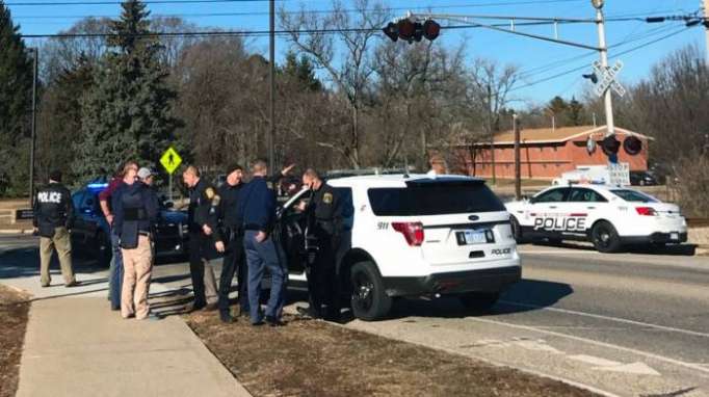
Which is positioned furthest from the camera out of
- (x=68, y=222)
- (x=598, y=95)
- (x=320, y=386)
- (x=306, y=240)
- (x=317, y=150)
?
(x=317, y=150)

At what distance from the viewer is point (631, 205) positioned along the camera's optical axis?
17688mm

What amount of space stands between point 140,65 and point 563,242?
96.8ft

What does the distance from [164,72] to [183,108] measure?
7965mm

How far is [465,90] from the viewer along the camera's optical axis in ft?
194

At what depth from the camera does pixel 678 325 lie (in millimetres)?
8914

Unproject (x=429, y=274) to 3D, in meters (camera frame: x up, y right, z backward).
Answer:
(-0.85, 0.84, -8.69)

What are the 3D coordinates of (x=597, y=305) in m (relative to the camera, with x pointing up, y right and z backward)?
(-1.43, 3.26, -10.45)

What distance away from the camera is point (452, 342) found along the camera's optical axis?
8141 mm

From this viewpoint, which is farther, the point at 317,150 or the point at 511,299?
the point at 317,150

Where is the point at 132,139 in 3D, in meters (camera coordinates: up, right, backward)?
(3.23, -12.20, -42.75)

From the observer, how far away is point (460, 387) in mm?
5953

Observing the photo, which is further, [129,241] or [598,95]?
[598,95]

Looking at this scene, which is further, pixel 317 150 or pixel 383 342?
pixel 317 150

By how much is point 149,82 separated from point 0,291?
108ft

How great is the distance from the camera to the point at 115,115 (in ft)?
140

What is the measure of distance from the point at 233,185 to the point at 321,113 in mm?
41745

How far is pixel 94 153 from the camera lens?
142 feet

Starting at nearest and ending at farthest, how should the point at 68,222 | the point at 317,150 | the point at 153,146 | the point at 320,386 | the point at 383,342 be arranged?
the point at 320,386, the point at 383,342, the point at 68,222, the point at 153,146, the point at 317,150

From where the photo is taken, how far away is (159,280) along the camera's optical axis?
536 inches

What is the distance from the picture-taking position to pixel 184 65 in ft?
192

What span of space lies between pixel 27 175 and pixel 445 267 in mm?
55932

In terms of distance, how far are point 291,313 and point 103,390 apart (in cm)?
408
